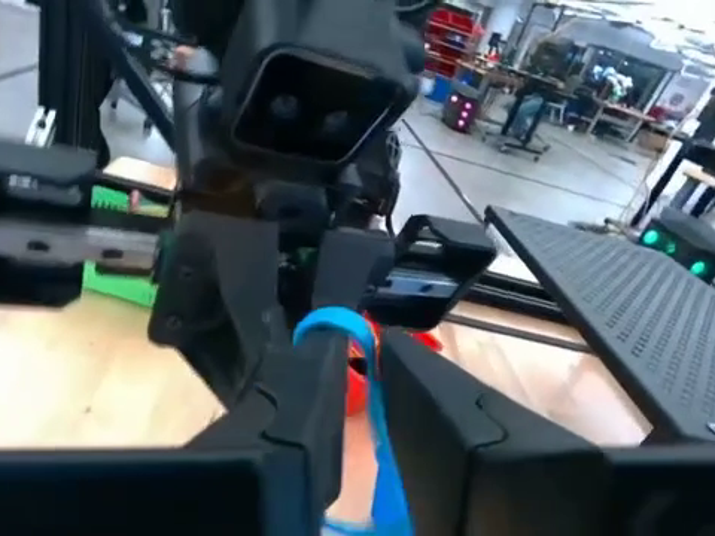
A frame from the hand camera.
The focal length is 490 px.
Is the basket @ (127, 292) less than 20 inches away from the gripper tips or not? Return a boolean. True
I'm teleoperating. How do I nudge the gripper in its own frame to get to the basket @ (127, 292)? Left: 7.4 inches / down: 5.1 inches / forward: 12.7 inches
